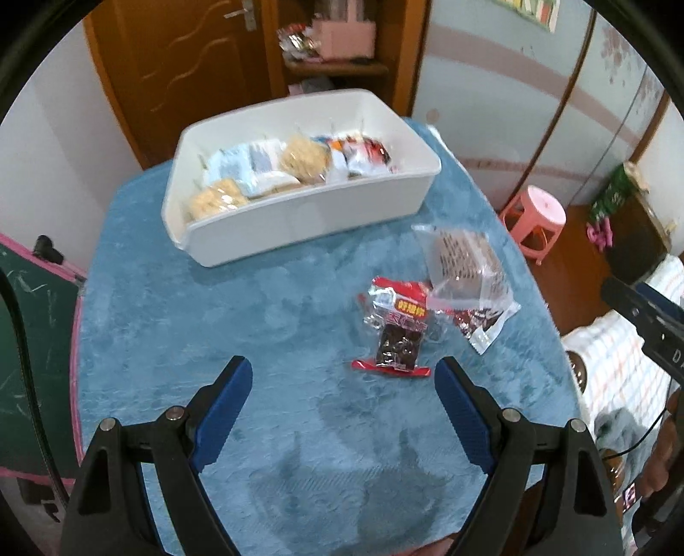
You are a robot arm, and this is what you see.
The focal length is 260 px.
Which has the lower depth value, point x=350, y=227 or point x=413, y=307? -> Point x=413, y=307.
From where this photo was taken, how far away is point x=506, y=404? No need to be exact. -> 9 in.
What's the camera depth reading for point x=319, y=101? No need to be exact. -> 14 in.
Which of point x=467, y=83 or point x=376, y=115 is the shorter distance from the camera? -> Point x=376, y=115.
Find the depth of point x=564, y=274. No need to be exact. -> 43 in.
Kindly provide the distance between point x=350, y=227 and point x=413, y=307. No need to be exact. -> 5 in.
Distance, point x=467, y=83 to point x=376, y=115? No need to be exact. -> 22 in.
